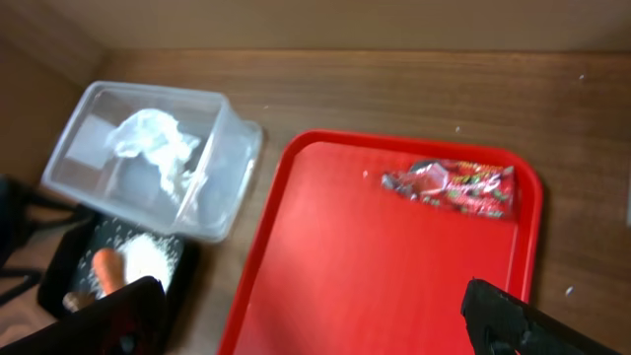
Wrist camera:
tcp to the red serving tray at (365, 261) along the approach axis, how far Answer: Around 22.0 cm.
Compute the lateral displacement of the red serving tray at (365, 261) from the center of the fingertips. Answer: Right by 5.9 cm.
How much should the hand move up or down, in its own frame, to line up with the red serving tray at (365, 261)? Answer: Down by 16.8 cm.
